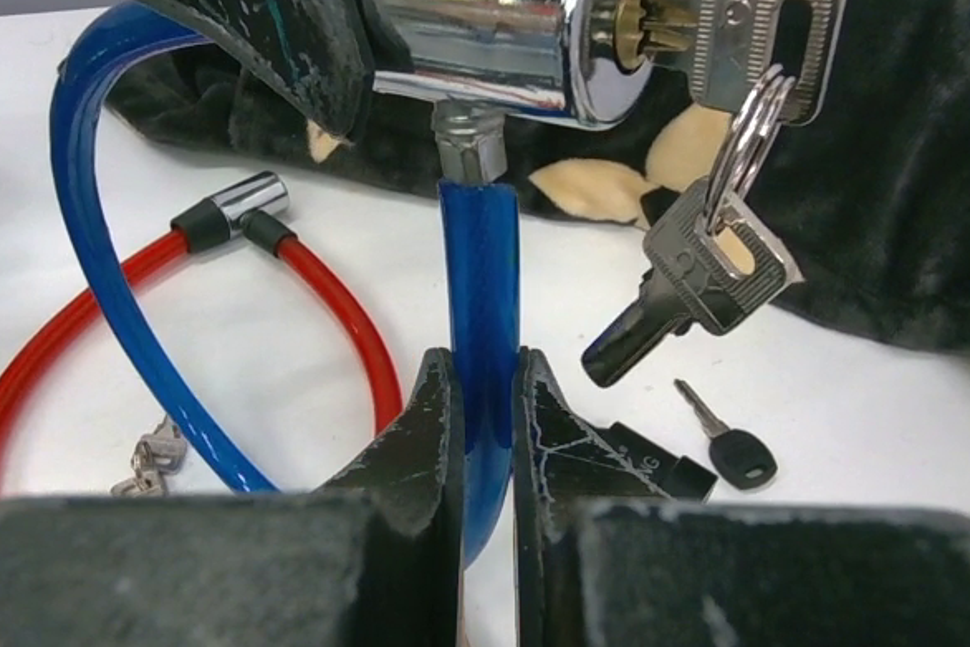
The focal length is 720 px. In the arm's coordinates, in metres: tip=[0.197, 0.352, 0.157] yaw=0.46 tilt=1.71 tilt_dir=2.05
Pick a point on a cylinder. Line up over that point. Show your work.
Cylinder: at (499, 7)
Going straight down, the gripper lands at: (493, 362)
Error right in the image ≈ -0.008 m
Error up in the image ≈ -0.010 m (measured parallel to the ground, though from here the point appears above the landing spot)
Image right, in the arm's axes = (cos(yaw), sin(yaw)) = (cos(0.46), sin(0.46)) = (0.896, 0.444)
Image up, in the arm's axes = (-sin(yaw), cos(yaw)) = (-0.444, 0.896)
Move = error right * image right + error up * image up = -0.008 * (0.896, 0.444) + (-0.010) * (-0.444, 0.896) = (-0.003, -0.013) m
Target = tip + move = (0.197, 0.352) + (-0.003, -0.013) = (0.194, 0.339) m
Length of the move = sqrt((-0.003)^2 + (-0.013)^2) = 0.013 m
Lined up before moving (within 0.02 m)? 0.013 < 0.02, so yes
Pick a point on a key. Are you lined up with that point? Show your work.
Key: at (763, 7)
Going straight down, the gripper lands at: (493, 362)
Error right in the image ≈ 0.021 m
Error up in the image ≈ -0.016 m (measured parallel to the ground, though from here the point appears above the landing spot)
Image right, in the arm's axes = (cos(yaw), sin(yaw)) = (cos(0.46), sin(0.46)) = (0.896, 0.444)
Image up, in the arm's axes = (-sin(yaw), cos(yaw)) = (-0.444, 0.896)
Move = error right * image right + error up * image up = 0.021 * (0.896, 0.444) + (-0.016) * (-0.444, 0.896) = (0.026, -0.005) m
Target = tip + move = (0.197, 0.352) + (0.026, -0.005) = (0.223, 0.347) m
Length of the move = sqrt(0.026^2 + (-0.005)^2) = 0.026 m
Lined up (within 0.02 m)? 0.026 >= 0.02, so no
